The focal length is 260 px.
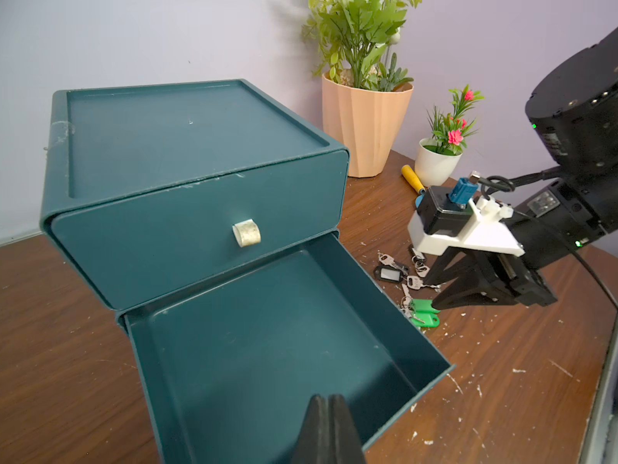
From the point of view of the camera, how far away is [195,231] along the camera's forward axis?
0.179 metres

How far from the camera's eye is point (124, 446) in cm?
23.9

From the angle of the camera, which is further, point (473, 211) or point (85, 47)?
point (85, 47)

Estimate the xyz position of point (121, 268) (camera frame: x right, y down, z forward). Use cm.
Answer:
(-11.5, 2.1, 16.6)

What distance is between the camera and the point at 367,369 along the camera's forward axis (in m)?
0.229

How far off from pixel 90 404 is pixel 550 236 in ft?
1.506

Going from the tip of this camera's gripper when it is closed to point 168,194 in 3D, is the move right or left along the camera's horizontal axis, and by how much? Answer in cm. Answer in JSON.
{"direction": "left", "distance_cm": 8.6}

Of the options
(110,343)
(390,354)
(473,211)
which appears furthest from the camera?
(110,343)

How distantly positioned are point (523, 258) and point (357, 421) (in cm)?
19.8

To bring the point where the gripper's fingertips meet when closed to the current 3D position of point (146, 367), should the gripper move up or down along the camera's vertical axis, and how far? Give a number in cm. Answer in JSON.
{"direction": "down", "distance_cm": 3.4}

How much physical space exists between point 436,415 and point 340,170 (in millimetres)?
264

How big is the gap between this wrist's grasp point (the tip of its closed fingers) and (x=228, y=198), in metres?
0.131

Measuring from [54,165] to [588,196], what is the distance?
370 mm

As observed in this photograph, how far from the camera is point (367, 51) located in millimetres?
554

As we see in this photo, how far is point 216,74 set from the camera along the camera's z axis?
53.8 cm

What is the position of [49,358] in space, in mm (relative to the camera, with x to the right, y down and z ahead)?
(-291, 133, 299)

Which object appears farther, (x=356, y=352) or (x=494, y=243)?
(x=356, y=352)

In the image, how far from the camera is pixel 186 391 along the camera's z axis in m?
0.208

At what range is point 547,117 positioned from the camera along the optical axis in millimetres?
169

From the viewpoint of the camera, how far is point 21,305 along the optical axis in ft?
1.140

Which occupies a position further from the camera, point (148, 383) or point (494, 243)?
point (494, 243)

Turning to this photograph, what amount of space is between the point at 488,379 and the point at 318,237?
0.263 metres

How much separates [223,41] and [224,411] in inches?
22.42

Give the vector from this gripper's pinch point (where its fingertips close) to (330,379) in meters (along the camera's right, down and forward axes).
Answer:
(0.013, 0.064, 0.128)

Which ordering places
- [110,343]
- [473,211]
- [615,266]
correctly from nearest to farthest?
[473,211], [110,343], [615,266]

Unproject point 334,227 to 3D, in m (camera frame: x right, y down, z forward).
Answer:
(0.026, -0.003, 0.253)

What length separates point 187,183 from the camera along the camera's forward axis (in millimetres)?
162
